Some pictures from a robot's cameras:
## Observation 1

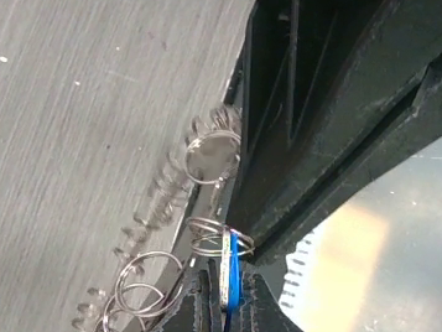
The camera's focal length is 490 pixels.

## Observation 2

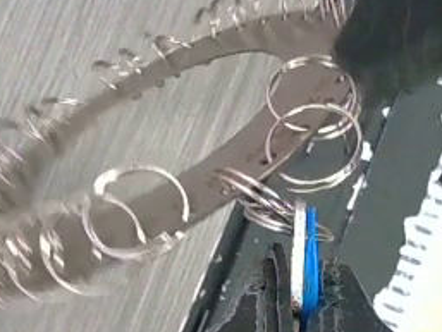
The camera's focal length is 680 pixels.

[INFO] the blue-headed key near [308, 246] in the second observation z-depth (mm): 117
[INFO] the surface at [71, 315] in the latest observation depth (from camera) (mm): 409
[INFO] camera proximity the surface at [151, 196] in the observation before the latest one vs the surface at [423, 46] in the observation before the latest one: surface at [423, 46] in the observation before the latest one
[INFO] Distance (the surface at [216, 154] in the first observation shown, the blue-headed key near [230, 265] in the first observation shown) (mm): 350
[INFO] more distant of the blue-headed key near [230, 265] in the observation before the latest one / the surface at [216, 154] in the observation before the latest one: surface at [216, 154] in the observation before the latest one
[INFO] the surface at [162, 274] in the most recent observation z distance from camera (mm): 416
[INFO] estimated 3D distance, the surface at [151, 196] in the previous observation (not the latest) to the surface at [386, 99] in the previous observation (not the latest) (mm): 345
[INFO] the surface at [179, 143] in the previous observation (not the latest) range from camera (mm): 459
